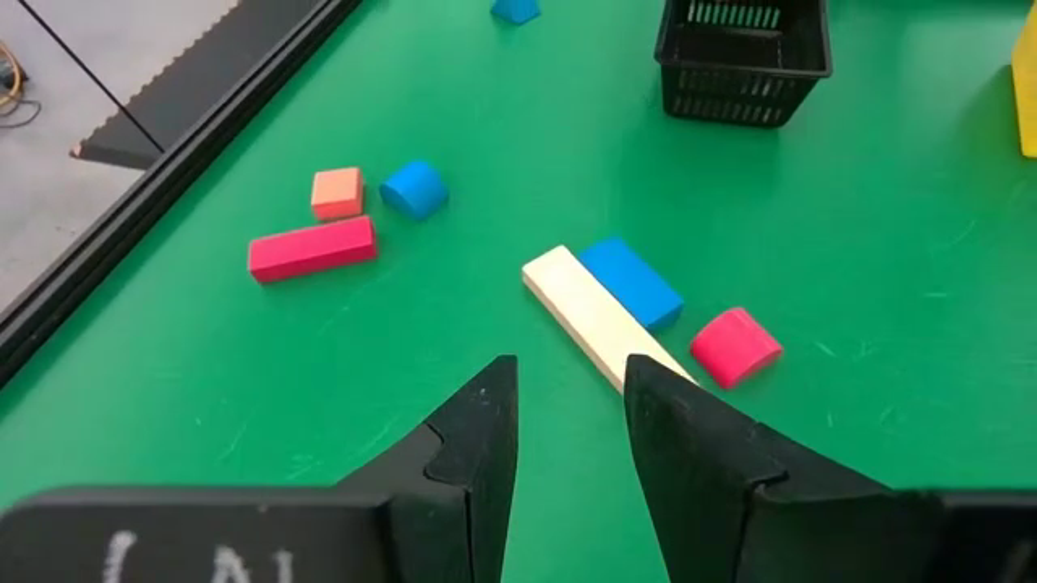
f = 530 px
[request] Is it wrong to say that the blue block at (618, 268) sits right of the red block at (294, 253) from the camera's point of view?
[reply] no
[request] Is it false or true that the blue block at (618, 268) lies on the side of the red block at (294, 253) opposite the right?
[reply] false
